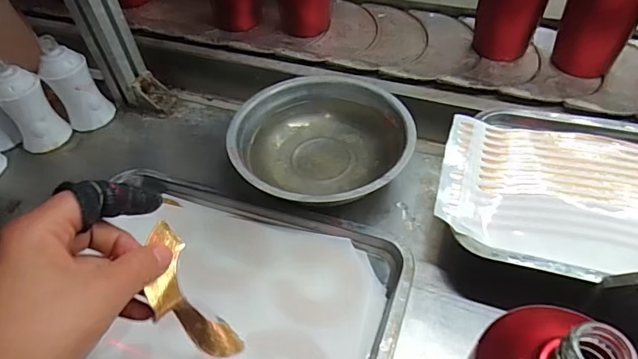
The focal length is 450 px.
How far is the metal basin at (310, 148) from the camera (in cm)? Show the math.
Endpoints: (225, 139), (417, 139)
Actual size ≈ 21.6 cm
Size in the image = 417 - 225 = 192 px
Distance = focal length · actual size / size in the image = 450 · 21.6 / 192 = 50.6 cm
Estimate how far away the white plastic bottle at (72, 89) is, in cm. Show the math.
Endpoints: (41, 35), (100, 128)
Actual size ≈ 13.9 cm
Size in the image = √((100 - 41)² + (128 - 35)²) = 110 px
Distance = focal length · actual size / size in the image = 450 · 13.9 / 110 = 56.9 cm
